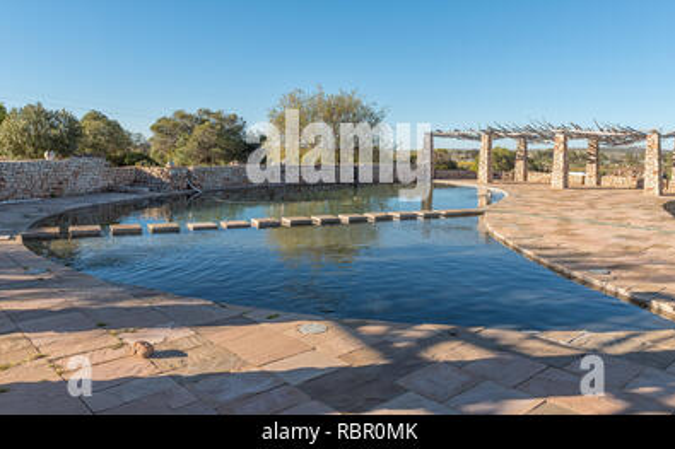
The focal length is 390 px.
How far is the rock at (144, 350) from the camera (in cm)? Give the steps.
Edge pixels: (131, 349), (154, 349)
Actual size ≈ 19.5 cm
Apparent size = 154 - 131 = 23 px
Depth = focal length · actual size / apparent size = 390 · 19.5 / 23 = 330.7 cm
